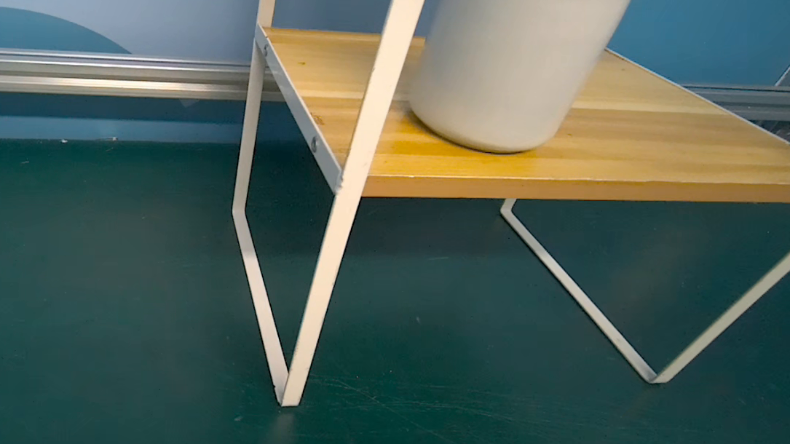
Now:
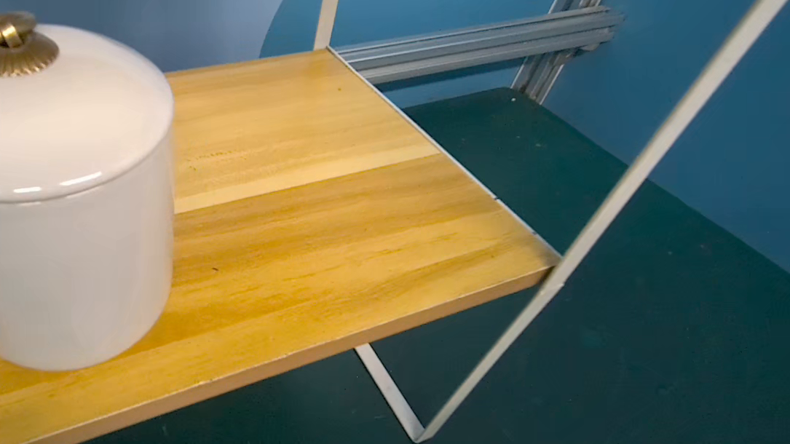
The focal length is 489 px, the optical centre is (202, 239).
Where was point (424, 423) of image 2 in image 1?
[656, 370]
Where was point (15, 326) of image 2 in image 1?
[494, 97]
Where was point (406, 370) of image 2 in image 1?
[632, 330]
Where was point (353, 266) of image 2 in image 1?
[679, 153]
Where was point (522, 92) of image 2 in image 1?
hidden
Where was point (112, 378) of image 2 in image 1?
[519, 165]
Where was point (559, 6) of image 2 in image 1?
[786, 83]
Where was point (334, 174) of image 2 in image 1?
[642, 108]
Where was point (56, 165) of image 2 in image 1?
out of view
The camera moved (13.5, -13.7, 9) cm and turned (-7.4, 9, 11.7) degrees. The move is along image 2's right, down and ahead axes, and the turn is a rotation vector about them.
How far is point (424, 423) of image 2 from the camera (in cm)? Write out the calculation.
In image 1: (656, 370)
Lens distortion: small, but non-square pixels can throw off triangulation
Estimated depth ≈ 32.7 cm
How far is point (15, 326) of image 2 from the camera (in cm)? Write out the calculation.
In image 1: (494, 97)
Lens distortion: small, but non-square pixels can throw off triangulation
Estimated depth ≈ 14.2 cm
